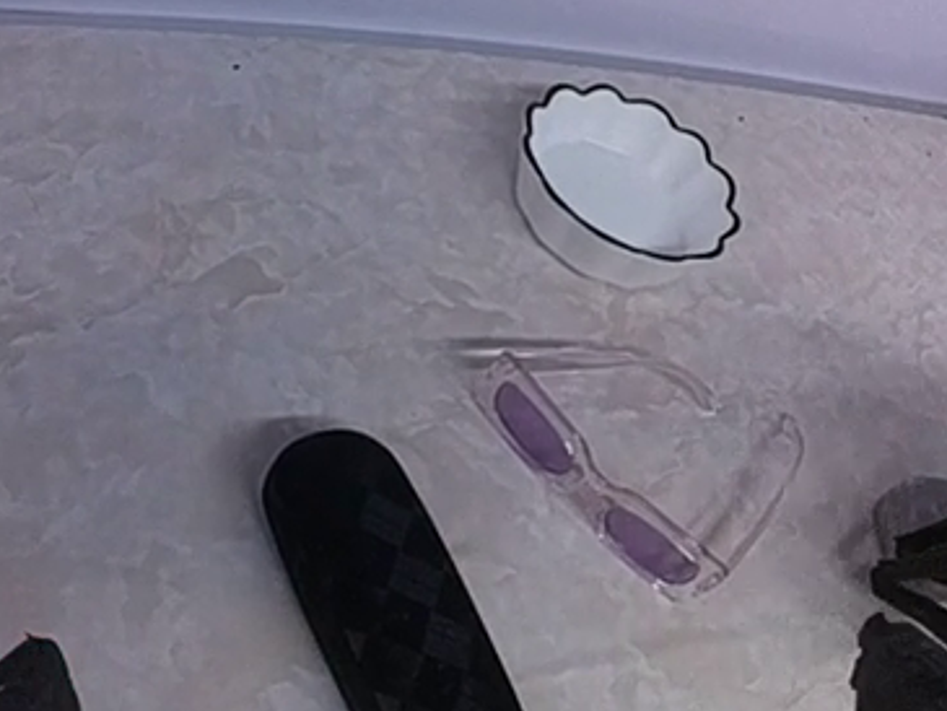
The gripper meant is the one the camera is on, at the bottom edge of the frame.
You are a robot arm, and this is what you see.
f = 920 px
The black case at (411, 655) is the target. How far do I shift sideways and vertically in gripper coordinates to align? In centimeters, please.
Left: 1.7 centimetres, down: 18.5 centimetres.
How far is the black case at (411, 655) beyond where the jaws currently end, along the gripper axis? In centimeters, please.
15.1 centimetres.
